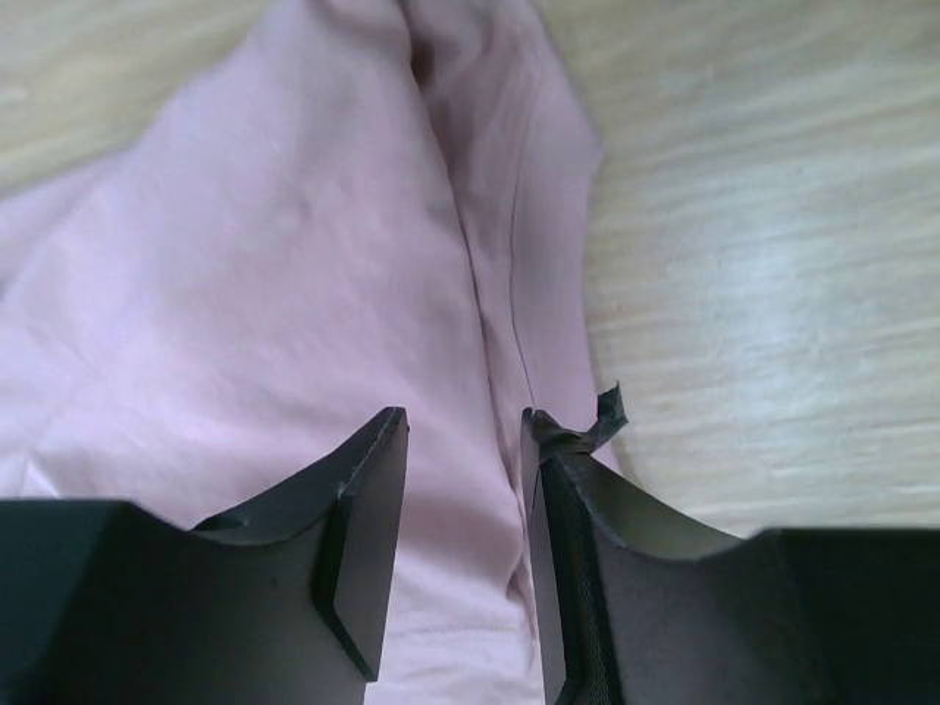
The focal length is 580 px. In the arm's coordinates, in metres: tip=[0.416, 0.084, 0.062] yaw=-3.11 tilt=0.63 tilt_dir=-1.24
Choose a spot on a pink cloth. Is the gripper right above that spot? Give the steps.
Pink cloth: at (338, 235)
Going straight down, the gripper lands at: (491, 369)
Gap right in the image ≈ -0.051 m
Gap up in the image ≈ 0.043 m
Image right, in the arm's axes = (cos(yaw), sin(yaw)) = (cos(-3.11), sin(-3.11)) = (-1.000, -0.032)
Image up, in the arm's axes = (-sin(yaw), cos(yaw)) = (0.032, -1.000)
Move = gap right · image right + gap up · image up = -0.051 · (-1.000, -0.032) + 0.043 · (0.032, -1.000) = (0.052, -0.041) m
Goal = tip + move = (0.416, 0.084) + (0.052, -0.041) = (0.468, 0.043) m
Distance to move = √(0.052² + (-0.041)²) = 0.066 m
Lined up (within 0.02 m)? 0.066 ≥ 0.02, so no
